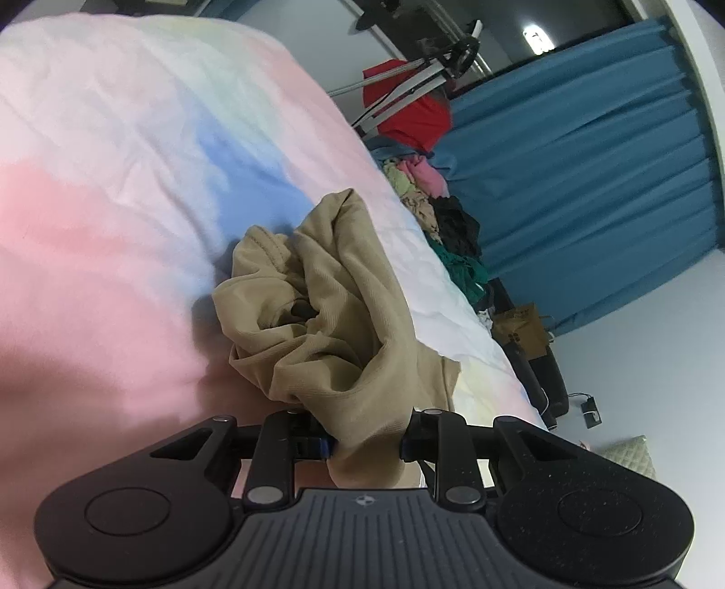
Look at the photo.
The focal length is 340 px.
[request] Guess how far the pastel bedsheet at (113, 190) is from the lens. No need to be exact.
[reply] It's roughly 16 cm from the lens.
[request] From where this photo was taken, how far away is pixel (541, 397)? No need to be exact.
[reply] About 142 cm.
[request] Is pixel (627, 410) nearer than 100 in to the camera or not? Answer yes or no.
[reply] Yes.
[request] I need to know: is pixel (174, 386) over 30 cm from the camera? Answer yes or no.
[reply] No.
